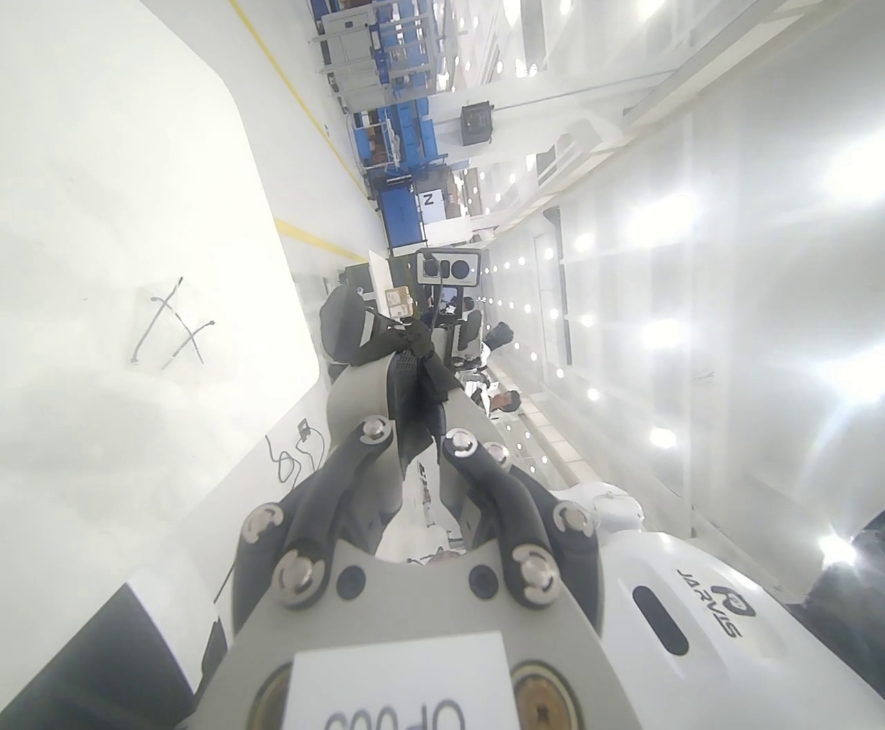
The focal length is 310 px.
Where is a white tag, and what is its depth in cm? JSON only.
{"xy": [450, 683], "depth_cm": 4.7}
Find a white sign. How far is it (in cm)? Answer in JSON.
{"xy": [431, 201], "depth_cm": 642.2}
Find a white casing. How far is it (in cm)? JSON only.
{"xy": [763, 672], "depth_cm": 28.0}
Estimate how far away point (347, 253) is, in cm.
376.1
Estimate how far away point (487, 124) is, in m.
5.420
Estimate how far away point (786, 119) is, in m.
2.934
